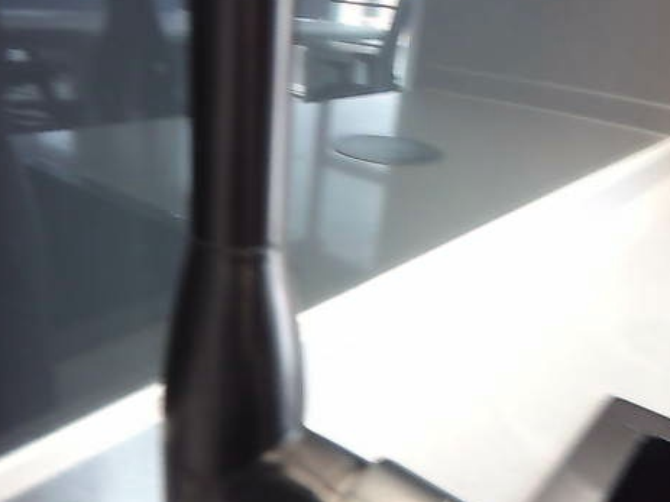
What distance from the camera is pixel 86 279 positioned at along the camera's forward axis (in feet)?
0.728

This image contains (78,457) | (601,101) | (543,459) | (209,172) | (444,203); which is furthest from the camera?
(601,101)

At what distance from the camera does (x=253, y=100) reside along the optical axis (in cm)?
14.6

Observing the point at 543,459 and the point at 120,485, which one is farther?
the point at 543,459

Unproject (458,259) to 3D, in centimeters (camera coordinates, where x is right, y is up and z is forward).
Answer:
(8.2, -0.6, 43.9)

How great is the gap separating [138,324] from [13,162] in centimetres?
8.0

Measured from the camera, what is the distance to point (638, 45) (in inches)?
25.97

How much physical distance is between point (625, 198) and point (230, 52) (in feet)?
2.253

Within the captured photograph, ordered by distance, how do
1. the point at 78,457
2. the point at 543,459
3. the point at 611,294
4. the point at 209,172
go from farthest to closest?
1. the point at 611,294
2. the point at 543,459
3. the point at 78,457
4. the point at 209,172

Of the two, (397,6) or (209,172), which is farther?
(397,6)

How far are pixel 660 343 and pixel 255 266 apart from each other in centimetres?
38.6

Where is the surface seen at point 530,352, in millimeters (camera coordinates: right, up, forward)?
(126, -66, 426)

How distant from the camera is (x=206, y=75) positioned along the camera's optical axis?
146 mm

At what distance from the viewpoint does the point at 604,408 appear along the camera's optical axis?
14.28 inches

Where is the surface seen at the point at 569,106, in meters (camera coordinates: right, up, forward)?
(0.198, 0.122, 0.564)

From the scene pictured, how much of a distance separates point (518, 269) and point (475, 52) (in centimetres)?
19.1

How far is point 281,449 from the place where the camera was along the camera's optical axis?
0.170 m

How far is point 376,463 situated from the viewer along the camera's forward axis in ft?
0.544

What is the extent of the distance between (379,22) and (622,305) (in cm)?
31.0

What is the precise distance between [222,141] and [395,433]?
22.5 centimetres

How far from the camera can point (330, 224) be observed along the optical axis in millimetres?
341

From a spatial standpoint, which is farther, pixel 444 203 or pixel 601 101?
pixel 601 101

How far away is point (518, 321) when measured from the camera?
465 mm
